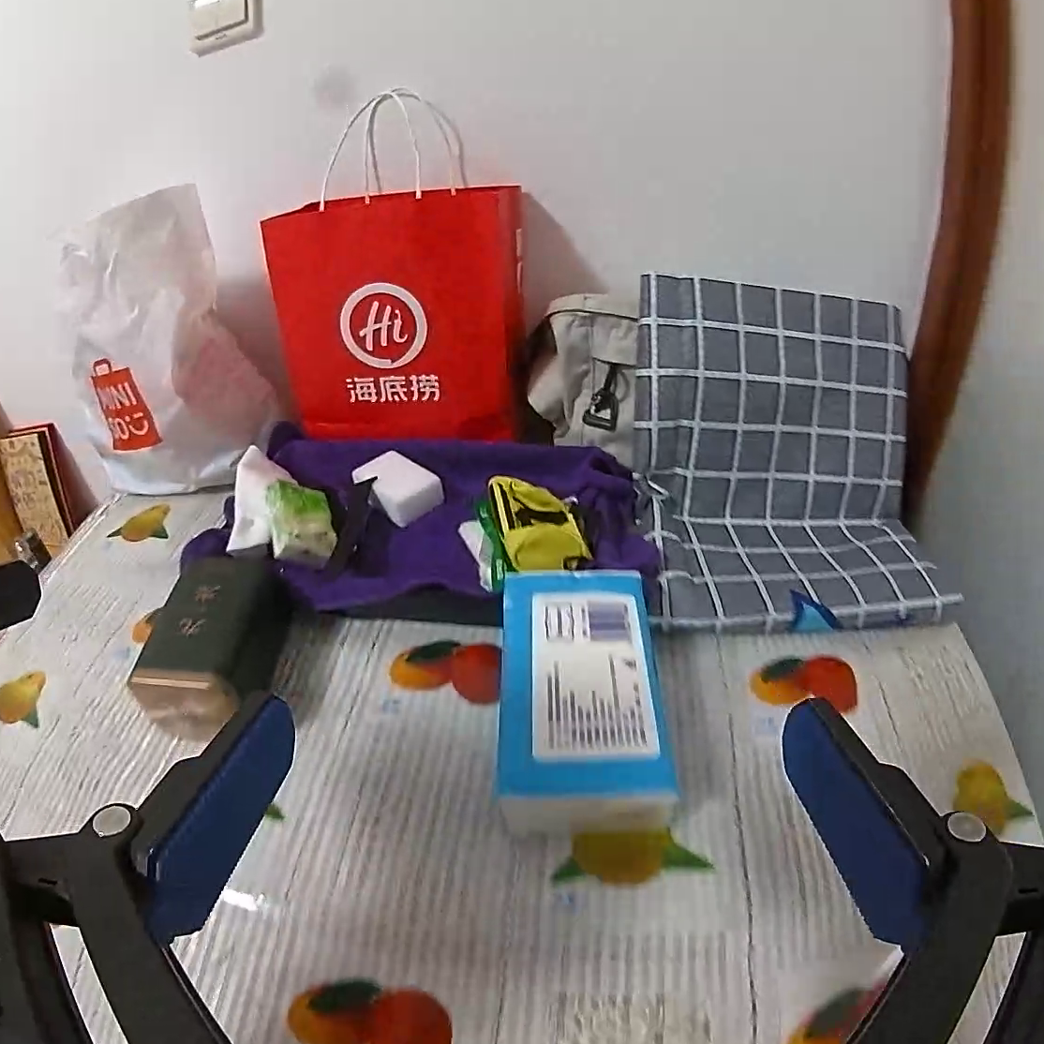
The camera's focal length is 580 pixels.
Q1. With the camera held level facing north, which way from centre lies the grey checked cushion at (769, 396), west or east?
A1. east

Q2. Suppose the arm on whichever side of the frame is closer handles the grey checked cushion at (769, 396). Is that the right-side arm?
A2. yes

